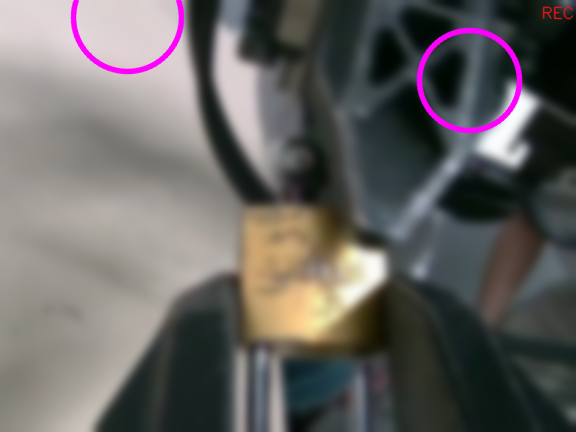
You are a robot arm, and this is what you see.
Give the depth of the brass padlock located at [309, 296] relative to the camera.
9.6 centimeters.
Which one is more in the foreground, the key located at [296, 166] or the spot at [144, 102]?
The key located at [296, 166].
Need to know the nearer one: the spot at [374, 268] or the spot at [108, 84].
The spot at [374, 268].
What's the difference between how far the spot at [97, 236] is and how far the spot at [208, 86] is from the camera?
6.8 centimeters.
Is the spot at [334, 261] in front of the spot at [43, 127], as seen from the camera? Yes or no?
Yes.
